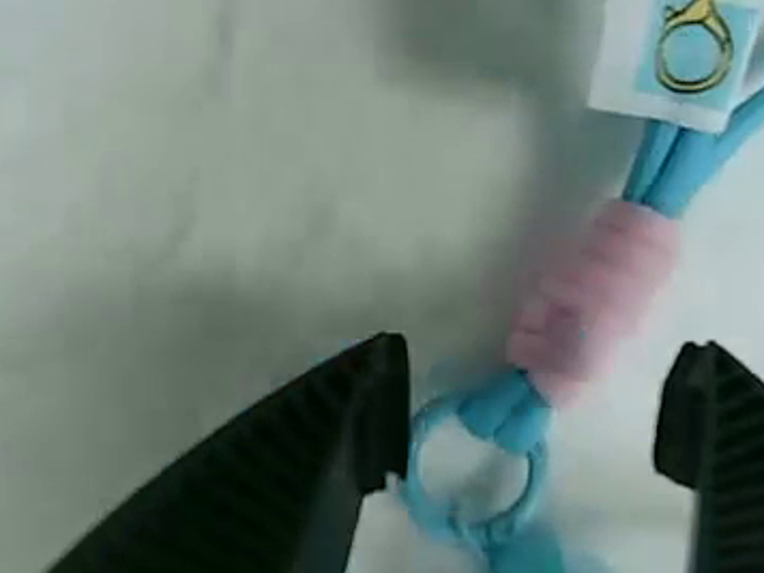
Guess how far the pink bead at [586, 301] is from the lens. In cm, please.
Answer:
15.9 cm.
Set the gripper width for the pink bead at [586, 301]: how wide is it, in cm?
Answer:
1.7 cm.
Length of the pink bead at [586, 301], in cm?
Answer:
3.4 cm.
